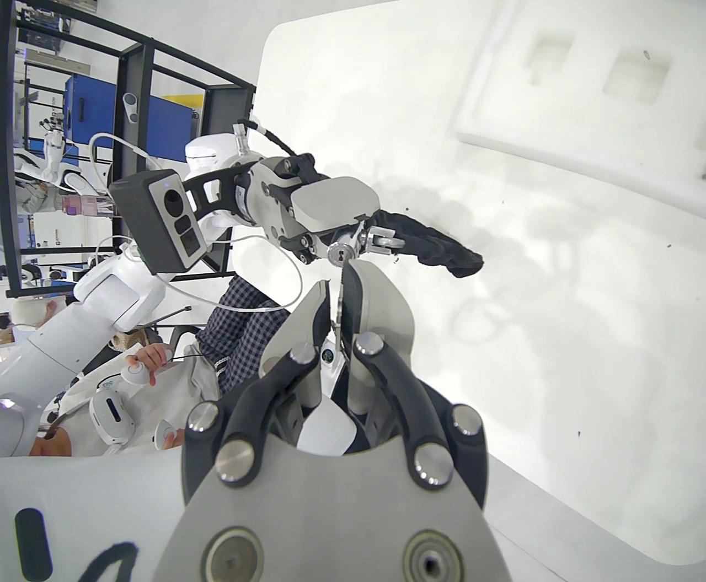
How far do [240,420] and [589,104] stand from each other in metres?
0.40

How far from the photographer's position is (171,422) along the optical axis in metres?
0.74

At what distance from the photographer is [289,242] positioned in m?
0.22

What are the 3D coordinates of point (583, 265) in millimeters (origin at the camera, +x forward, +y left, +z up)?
(294, -283, 14)

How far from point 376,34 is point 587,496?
2.442 ft

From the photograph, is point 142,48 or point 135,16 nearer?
point 142,48

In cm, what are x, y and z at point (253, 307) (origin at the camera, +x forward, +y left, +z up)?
(88.8, 30.5, -10.1)

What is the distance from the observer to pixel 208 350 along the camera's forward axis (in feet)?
3.03

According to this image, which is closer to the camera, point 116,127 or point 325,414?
point 325,414

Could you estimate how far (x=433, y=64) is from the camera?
14.60 inches

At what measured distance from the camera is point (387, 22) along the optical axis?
0.40 meters

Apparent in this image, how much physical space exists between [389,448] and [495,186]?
1.238ft

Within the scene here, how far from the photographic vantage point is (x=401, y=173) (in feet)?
1.38

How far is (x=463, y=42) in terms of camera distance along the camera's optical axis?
34.3cm

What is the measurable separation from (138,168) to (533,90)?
1.04m

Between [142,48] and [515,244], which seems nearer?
[515,244]

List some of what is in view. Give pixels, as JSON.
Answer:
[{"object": "keyhole", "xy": [338, 254]}, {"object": "black fabric-sleeved cable", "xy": [436, 246]}]

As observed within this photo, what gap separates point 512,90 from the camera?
11.50 inches
